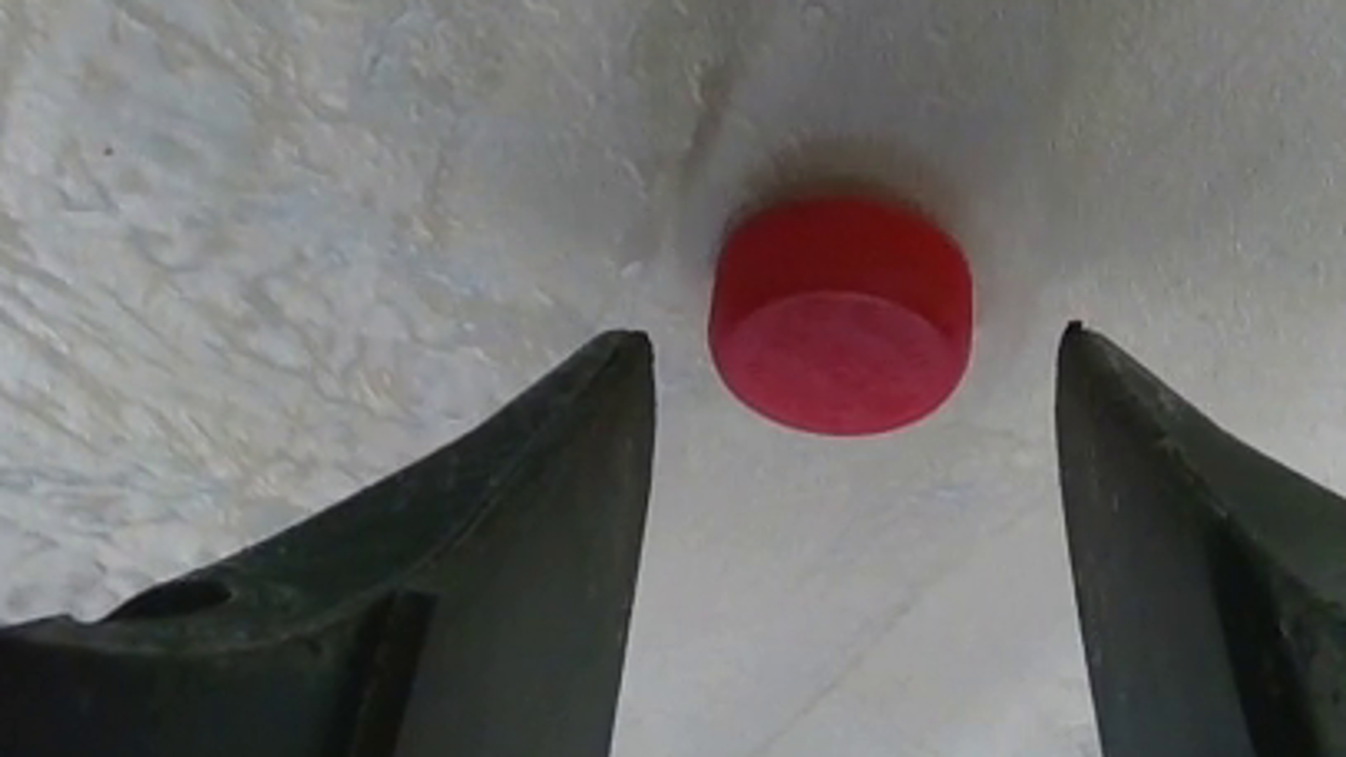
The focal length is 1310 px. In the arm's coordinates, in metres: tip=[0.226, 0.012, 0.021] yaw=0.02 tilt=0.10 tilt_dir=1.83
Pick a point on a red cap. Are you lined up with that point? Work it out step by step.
Red cap: at (844, 292)
Going straight down, the gripper lands at: (847, 334)
Error right in the image ~ 0.000 m
Error up in the image ~ 0.006 m
Image right, in the arm's axes = (cos(yaw), sin(yaw)) = (cos(0.02), sin(0.02)) = (1.000, 0.020)
Image up, in the arm's axes = (-sin(yaw), cos(yaw)) = (-0.020, 1.000)
Move = error right * image right + error up * image up = 0.000 * (1.000, 0.020) + 0.006 * (-0.020, 1.000) = (0.000, 0.006) m
Goal = tip + move = (0.226, 0.012) + (0.000, 0.006) = (0.226, 0.018) m
Distance to move = sqrt(0.000**2 + 0.006**2) = 0.006 m
Lined up (within 0.02 m)? 0.006 < 0.02, so yes
